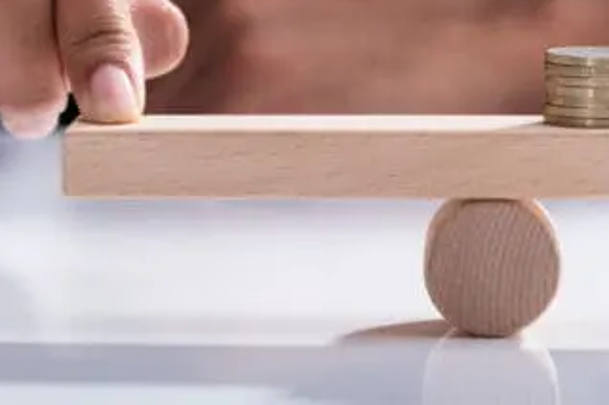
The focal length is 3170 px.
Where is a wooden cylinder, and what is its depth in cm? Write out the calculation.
Position in the image: (491, 265)
Edge pixels: (491, 200), (491, 337)
Size in the image = 337 − 200 = 137 px
Actual size ≈ 3.1 cm
Distance = focal length × actual size / size in the image = 3170 × 3.1 / 137 = 71.7 cm
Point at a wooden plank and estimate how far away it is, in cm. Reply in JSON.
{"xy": [474, 156], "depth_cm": 72.7}
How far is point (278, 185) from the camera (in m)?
0.730
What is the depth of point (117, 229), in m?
0.840
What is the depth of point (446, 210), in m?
0.732
